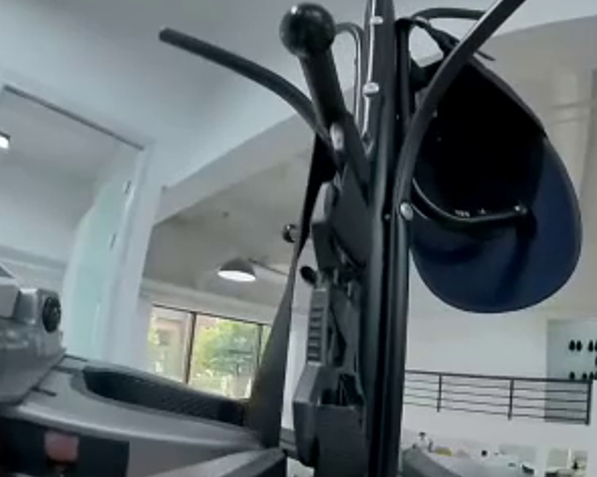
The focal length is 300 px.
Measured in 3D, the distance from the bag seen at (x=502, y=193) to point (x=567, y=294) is 551.2 centimetres.
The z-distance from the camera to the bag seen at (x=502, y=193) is 23.2 centimetres.
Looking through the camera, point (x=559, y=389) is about 386.3 centimetres away.
